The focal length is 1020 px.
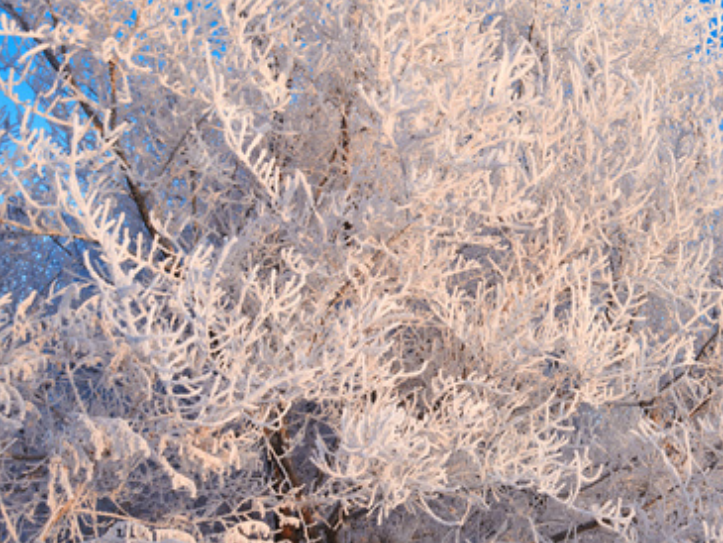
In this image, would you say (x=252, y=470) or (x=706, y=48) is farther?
(x=706, y=48)

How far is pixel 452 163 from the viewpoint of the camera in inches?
130

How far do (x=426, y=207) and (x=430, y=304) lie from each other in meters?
0.58

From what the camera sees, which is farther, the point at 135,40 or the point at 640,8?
the point at 640,8

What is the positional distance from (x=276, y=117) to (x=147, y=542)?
4.86 ft

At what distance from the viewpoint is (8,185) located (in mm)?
3774

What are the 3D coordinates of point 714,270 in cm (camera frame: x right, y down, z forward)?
(165, 0, 459)

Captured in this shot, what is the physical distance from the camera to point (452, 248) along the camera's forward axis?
3.65 metres

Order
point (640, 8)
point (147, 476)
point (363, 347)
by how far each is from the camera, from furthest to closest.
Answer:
point (640, 8) → point (147, 476) → point (363, 347)

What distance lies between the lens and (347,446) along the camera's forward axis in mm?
3142

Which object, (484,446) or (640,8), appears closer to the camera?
(484,446)

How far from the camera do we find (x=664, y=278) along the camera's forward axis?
373 centimetres

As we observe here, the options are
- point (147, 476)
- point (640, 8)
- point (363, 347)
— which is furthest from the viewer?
point (640, 8)

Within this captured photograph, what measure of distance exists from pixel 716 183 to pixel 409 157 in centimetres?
136

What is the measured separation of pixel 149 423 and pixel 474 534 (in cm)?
155

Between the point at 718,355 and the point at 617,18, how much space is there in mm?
1985

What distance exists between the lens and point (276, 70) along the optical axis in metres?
3.77

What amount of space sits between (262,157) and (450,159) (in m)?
0.60

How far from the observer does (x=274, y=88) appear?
3.28m

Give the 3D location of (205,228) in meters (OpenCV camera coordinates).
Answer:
(-0.53, -0.15, 3.75)

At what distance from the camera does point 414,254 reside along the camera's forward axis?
3.44m

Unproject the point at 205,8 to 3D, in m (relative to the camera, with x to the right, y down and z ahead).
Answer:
(-0.52, -0.90, 3.61)

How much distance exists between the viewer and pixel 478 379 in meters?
3.46
